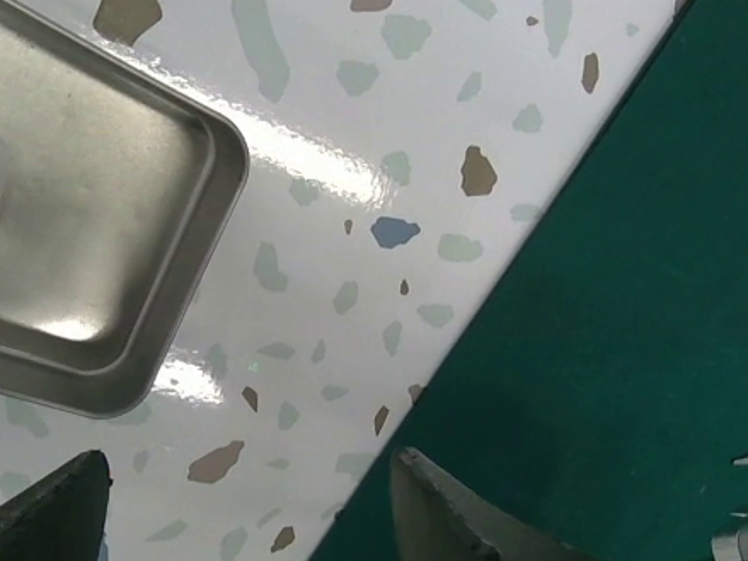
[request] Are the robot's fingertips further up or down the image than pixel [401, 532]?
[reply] Up
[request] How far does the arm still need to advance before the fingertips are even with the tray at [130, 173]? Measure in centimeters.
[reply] About 8.4 cm
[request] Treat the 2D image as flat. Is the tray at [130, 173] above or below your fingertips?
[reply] Above
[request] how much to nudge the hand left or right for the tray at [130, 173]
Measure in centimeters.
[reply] 3.6 cm left
